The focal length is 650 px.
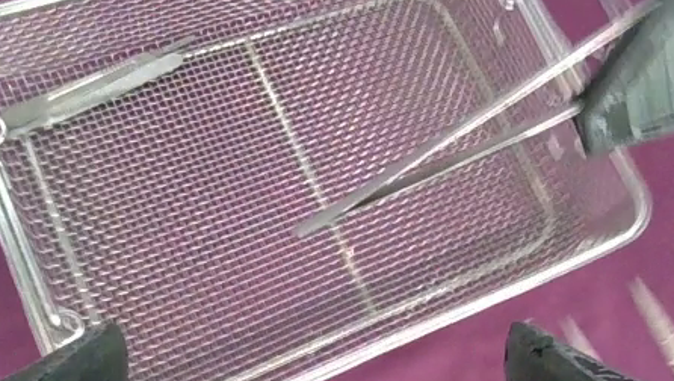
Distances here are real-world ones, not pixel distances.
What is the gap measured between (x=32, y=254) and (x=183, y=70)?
17.5 centimetres

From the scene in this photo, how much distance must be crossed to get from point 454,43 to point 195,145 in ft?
0.69

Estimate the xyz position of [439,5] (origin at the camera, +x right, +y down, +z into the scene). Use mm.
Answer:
(76, -137, 505)

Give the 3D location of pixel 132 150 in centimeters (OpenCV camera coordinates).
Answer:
(-12.8, -2.4, 40.8)

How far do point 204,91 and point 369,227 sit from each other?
141mm

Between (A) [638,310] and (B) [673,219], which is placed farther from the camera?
(B) [673,219]

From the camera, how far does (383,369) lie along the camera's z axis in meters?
0.39

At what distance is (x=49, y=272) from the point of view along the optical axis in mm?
368

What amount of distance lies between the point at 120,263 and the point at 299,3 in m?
0.22

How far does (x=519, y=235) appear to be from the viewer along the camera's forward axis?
1.470 ft

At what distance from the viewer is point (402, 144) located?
455mm

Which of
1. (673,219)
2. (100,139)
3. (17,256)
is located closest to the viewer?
(17,256)

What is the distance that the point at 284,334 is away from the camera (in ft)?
1.27

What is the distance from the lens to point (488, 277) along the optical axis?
1.413ft

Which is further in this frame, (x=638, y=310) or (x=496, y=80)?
(x=496, y=80)

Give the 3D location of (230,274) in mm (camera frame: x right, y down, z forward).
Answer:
(-66, 52, 394)

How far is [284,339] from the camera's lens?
38.6 cm

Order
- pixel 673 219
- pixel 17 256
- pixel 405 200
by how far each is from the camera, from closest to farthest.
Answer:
pixel 17 256
pixel 405 200
pixel 673 219

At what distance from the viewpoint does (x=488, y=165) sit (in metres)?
0.46

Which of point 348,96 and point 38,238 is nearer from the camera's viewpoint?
point 38,238

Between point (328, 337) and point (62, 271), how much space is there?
0.532 feet

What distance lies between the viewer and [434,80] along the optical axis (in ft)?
1.57

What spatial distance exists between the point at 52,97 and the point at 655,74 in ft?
1.13
